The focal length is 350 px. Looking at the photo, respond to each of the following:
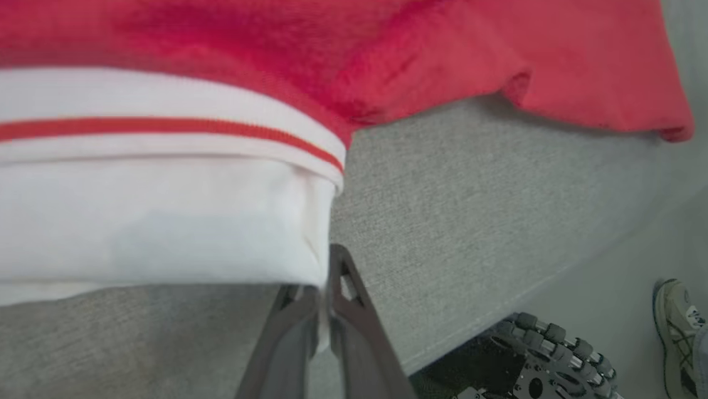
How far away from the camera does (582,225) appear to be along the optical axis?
0.206 metres

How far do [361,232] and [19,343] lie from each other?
0.353 ft

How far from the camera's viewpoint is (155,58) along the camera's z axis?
8.5cm

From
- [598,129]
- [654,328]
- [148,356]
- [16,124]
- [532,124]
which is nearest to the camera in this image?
[16,124]

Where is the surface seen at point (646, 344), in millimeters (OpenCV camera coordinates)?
(659, 326, 782)

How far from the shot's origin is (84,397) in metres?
0.087

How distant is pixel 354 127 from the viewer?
12.2 centimetres

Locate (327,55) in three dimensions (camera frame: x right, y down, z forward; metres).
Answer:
(-0.008, -0.043, 0.106)

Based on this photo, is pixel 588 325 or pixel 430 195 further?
pixel 588 325

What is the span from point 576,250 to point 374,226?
5.53 inches

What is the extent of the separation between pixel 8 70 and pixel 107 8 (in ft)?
0.086

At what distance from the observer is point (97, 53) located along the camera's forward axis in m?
0.080

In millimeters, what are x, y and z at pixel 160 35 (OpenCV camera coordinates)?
(-48, -40, 85)

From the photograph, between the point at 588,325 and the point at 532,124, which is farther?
the point at 588,325

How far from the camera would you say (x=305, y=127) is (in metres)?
0.105

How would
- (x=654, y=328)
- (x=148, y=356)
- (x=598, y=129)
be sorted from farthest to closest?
1. (x=654, y=328)
2. (x=598, y=129)
3. (x=148, y=356)

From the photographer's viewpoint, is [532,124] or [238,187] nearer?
[238,187]

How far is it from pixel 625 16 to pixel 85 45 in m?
0.242

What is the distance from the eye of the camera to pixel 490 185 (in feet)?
0.544

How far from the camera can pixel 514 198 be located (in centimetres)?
17.4

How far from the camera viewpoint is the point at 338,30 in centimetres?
10.5

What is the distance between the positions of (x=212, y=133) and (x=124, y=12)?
0.107 ft

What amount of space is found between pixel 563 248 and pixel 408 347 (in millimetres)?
111
